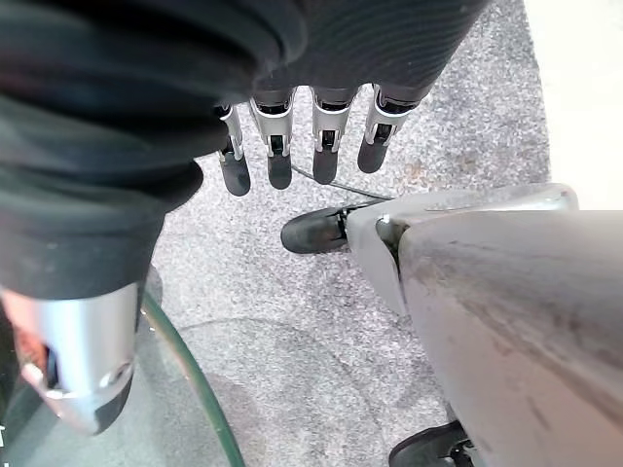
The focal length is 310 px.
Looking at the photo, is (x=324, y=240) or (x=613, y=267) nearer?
(x=613, y=267)

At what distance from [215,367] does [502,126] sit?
2.122 ft

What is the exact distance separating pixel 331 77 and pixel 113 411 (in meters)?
0.093

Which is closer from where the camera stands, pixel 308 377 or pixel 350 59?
pixel 350 59

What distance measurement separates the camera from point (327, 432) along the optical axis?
1.830 ft

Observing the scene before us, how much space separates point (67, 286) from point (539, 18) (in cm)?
72.4

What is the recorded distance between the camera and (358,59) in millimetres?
70

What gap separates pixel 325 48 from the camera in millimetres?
66

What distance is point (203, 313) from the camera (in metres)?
0.564

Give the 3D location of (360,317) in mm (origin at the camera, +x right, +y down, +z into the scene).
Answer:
(117, 126, 546)

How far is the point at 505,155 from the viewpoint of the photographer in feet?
1.656

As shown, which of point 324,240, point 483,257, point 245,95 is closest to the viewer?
point 245,95

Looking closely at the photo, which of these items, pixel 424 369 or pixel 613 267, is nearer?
pixel 613 267

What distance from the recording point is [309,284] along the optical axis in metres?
0.550

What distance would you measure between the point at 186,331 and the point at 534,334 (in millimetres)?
580

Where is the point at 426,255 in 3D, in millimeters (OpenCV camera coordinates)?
(51, 3, 118)

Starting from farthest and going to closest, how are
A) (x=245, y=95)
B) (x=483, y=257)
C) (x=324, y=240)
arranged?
(x=324, y=240) > (x=483, y=257) > (x=245, y=95)

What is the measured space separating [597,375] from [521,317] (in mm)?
18

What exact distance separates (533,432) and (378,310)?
49.5cm

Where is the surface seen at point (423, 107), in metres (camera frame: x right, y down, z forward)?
(0.213, -0.232, 0.509)

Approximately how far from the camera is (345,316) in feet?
1.797

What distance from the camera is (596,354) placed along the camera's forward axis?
0.173 feet

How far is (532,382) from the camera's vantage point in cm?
6.3
